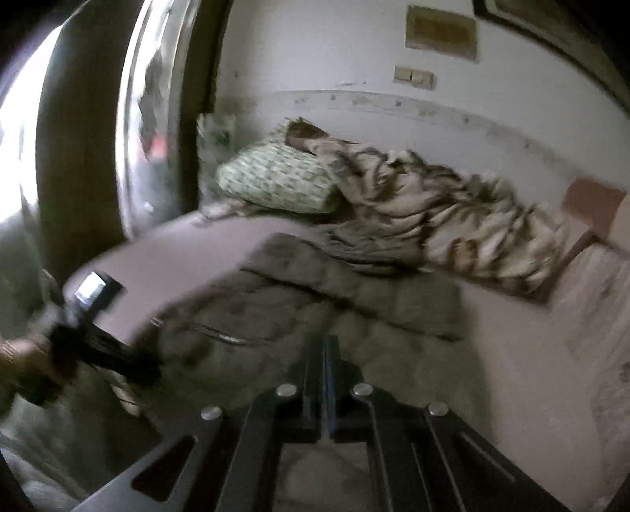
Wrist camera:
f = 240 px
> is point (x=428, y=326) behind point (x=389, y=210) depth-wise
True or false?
False.
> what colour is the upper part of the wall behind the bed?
white, a bit greyish
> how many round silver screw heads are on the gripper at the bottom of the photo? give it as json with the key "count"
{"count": 4}
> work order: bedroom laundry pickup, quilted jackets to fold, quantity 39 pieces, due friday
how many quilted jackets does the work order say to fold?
39 pieces
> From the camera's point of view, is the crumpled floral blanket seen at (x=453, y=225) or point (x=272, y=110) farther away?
Point (x=272, y=110) is more distant.
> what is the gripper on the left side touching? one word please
jacket
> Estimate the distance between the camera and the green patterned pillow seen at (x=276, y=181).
I'd estimate 773 mm.
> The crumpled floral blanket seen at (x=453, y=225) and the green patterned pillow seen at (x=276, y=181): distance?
Approximately 606 mm.
